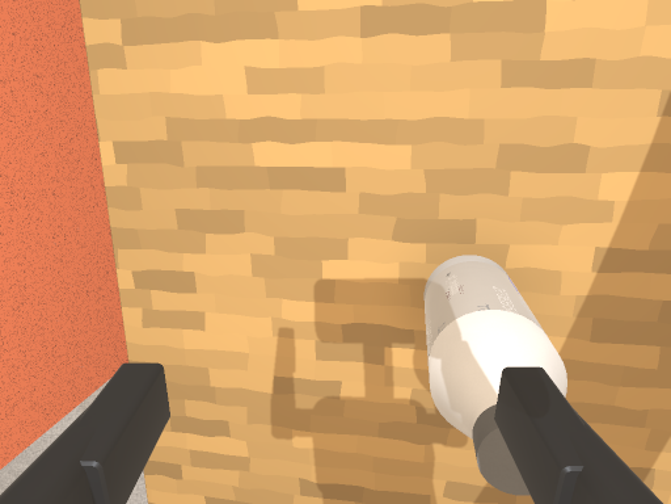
Prompt: What's the camera depth reading for the bottle @ (477, 353)? Report lengths in cm.
Response: The bottle @ (477, 353) sits 18.9 cm from the camera.

Prompt: Let me know the depth of pixel (480, 486). Report lengths in cm.
Response: From the look of it, pixel (480, 486) is 34.7 cm from the camera.

Prompt: Estimate how far from the lens pixel (292, 366) is. Report lengths in cm.
Response: Pixel (292, 366) has a depth from the camera of 34.7 cm.

Prompt: Depth estimate for pixel (76, 217), please. Report lengths in cm.
Response: Looking through the camera, pixel (76, 217) is about 63.9 cm away.

Prompt: distance from pixel (392, 225) to pixel (76, 217)? Report lengths in cm.
Response: distance from pixel (392, 225) to pixel (76, 217) is roughly 52.8 cm

Prompt: Does pixel (634, 71) lie beyond 40 cm of the camera? Write 1 for yes and 0 for no.
Response: 0

Prompt: Pixel (604, 274) — depth? Report lengths in cm.
Response: The depth of pixel (604, 274) is 29.0 cm.

